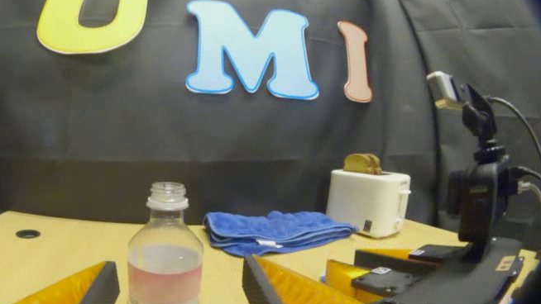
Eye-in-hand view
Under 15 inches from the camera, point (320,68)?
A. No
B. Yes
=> A.
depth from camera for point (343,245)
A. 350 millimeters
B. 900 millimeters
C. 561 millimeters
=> C.
